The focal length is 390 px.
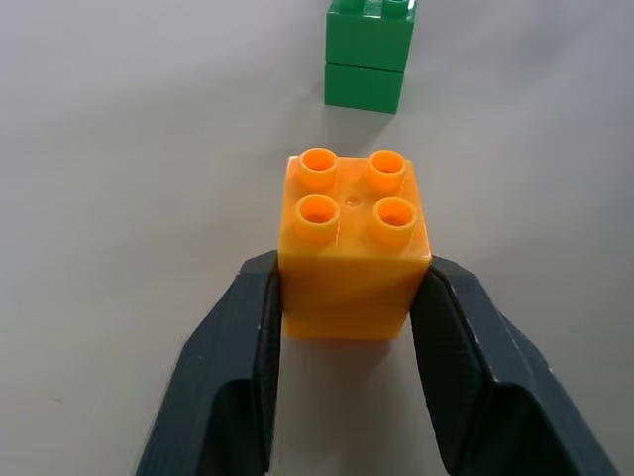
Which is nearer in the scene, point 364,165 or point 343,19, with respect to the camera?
point 364,165

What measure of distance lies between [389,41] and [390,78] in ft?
0.051

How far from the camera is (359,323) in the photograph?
0.336 ft

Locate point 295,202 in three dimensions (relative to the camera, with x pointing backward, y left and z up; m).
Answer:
(-0.092, 0.005, 0.009)

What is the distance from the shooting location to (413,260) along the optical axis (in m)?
0.082

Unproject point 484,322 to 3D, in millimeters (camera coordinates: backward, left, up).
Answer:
(-67, -29, -14)

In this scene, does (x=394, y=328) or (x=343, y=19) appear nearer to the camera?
(x=394, y=328)

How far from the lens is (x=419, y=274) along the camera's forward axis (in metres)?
0.085

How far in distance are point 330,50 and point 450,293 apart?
0.128 meters

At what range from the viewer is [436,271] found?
8.4 centimetres

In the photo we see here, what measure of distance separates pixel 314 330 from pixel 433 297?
3.6 centimetres

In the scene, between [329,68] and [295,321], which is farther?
[329,68]

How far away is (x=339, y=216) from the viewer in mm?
82

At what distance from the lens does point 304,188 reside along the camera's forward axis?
0.308ft

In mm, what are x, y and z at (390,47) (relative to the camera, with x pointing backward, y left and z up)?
(-159, -30, 79)

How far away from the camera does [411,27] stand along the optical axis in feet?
0.496

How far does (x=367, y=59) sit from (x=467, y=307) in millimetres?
129

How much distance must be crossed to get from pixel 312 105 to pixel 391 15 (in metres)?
0.052

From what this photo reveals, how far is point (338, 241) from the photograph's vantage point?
0.085 meters

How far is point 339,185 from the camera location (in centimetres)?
9.5

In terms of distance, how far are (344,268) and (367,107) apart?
119mm
